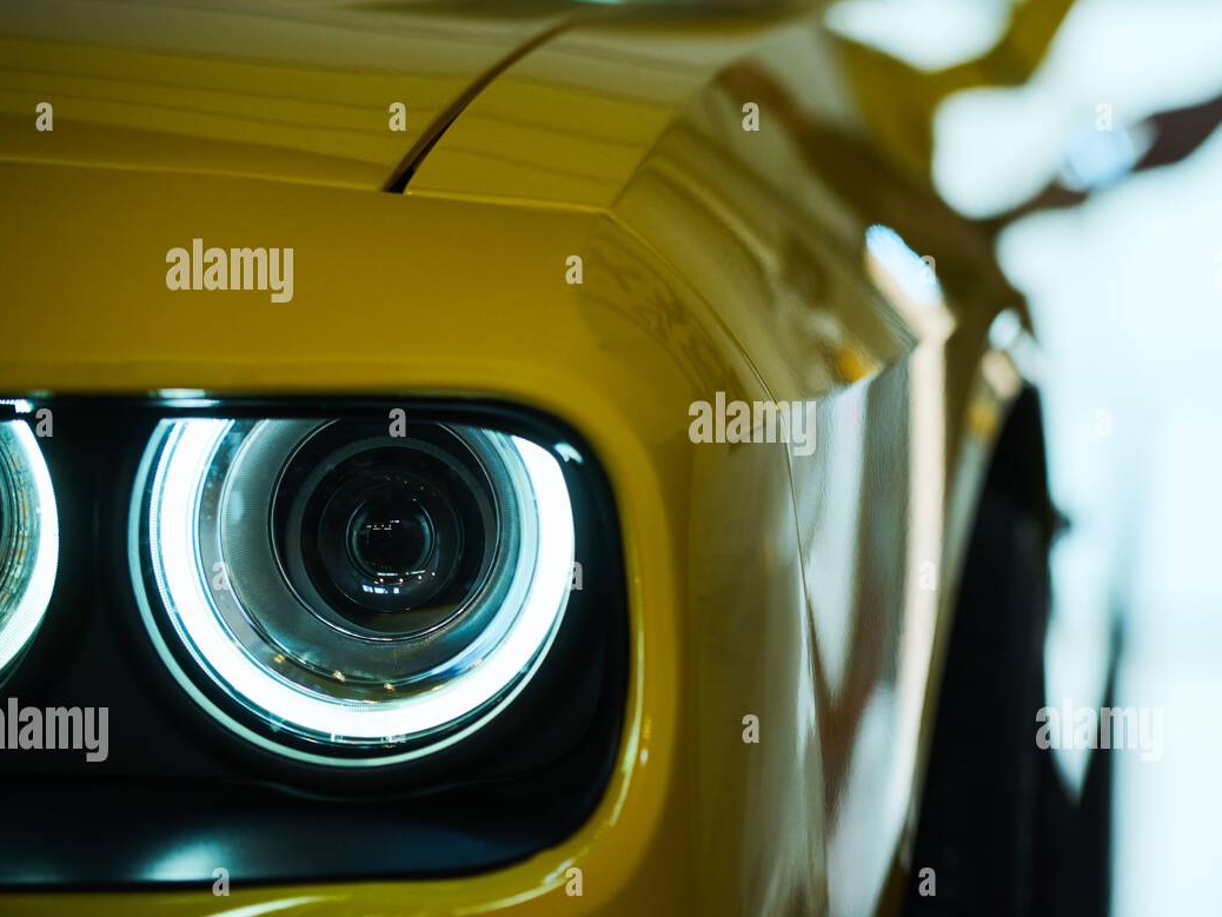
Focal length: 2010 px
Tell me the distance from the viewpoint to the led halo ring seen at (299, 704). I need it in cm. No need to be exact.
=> That's 79 cm.
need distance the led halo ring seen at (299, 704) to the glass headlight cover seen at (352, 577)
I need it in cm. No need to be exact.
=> That's roughly 5 cm.
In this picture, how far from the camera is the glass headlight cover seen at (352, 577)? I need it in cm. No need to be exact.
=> 81 cm.
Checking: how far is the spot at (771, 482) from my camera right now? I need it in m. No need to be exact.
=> That's 0.78 m.
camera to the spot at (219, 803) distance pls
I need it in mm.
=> Depth: 776 mm.
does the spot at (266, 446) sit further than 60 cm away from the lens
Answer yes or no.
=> yes
